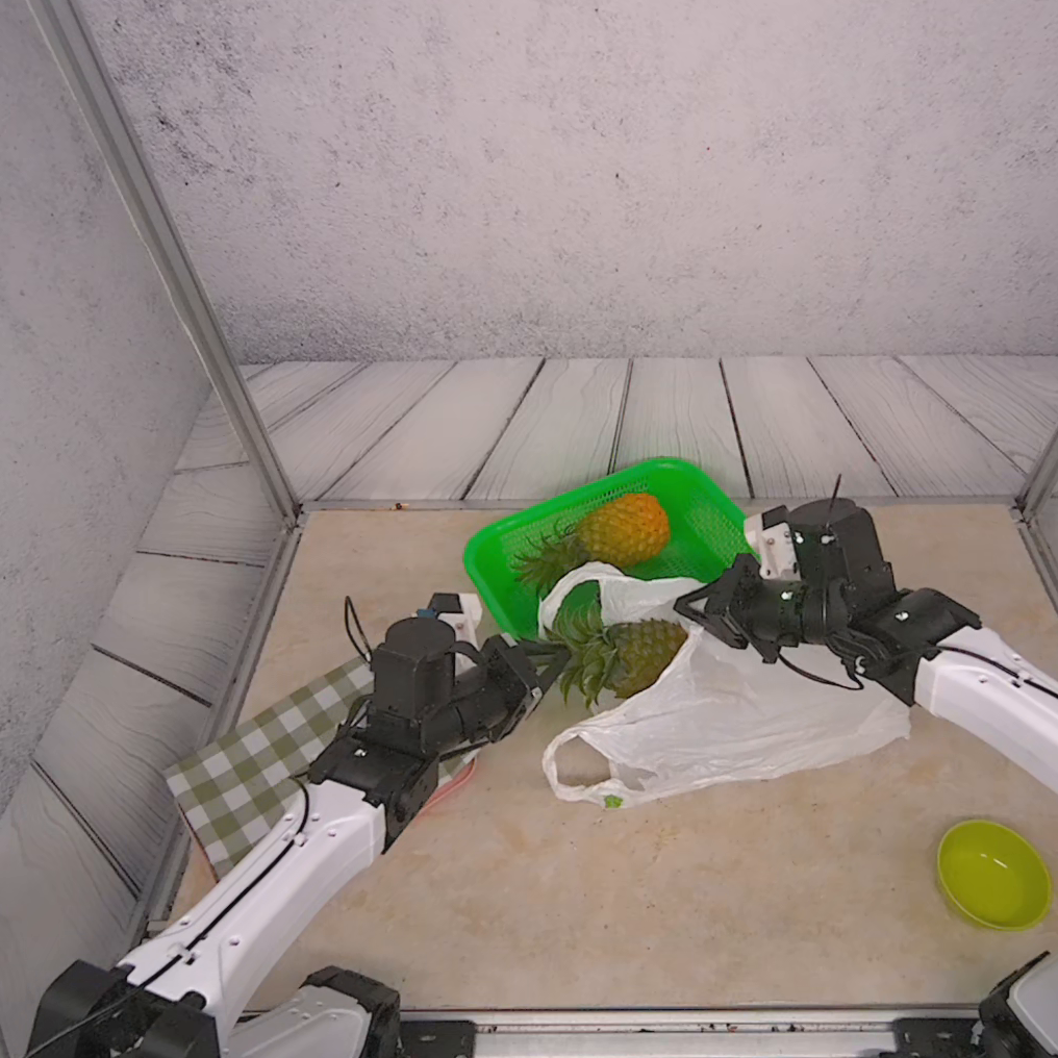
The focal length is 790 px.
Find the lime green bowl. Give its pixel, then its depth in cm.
(992, 876), 85.4 cm
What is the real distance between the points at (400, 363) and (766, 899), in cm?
82.4
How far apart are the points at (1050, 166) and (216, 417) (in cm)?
109.0
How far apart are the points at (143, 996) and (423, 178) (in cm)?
82.3
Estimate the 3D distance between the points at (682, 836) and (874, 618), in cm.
42.4
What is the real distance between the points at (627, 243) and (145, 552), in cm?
67.5
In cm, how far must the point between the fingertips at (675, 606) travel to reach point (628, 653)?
7.4
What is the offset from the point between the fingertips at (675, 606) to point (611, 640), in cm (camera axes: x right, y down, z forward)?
-6.5, 3.7, 1.9
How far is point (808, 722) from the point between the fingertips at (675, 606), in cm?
18.4
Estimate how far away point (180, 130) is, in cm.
85.3
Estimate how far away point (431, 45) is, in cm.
80.2
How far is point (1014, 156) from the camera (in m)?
0.881
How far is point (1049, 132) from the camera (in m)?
0.864
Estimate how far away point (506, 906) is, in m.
0.854
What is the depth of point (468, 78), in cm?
82.2
